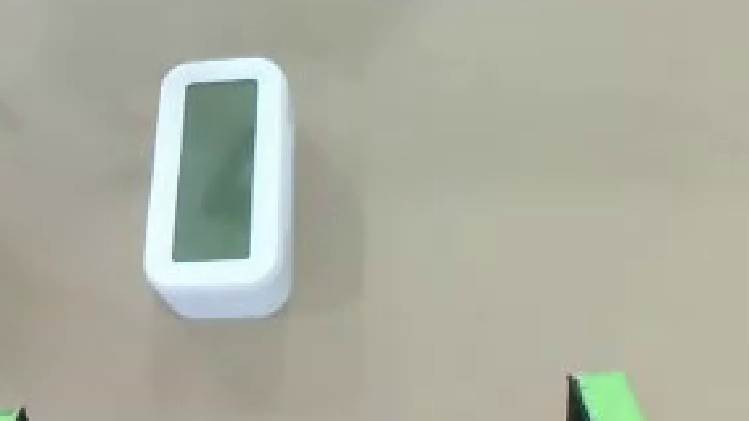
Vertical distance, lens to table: 471 millimeters
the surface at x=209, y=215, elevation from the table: 47 millimeters
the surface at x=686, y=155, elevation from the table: 0 millimeters
